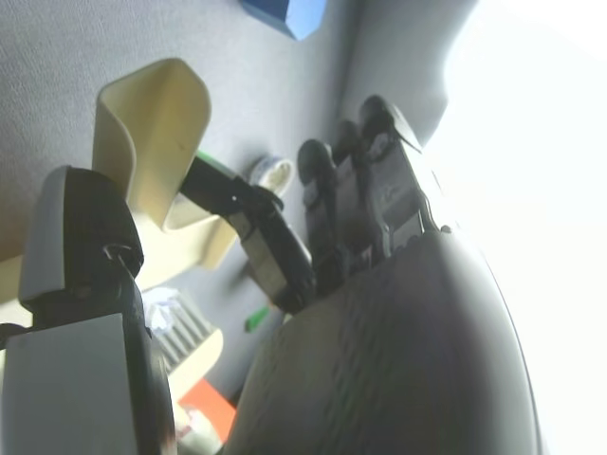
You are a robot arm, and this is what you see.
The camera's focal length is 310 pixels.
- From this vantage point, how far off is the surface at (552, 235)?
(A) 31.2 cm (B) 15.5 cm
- (A)
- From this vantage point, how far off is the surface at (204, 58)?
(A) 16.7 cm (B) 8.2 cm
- (A)
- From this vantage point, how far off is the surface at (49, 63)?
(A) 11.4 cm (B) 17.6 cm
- (A)
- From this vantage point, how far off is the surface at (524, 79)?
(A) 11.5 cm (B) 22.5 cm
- (B)
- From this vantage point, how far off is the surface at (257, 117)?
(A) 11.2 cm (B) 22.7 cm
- (B)
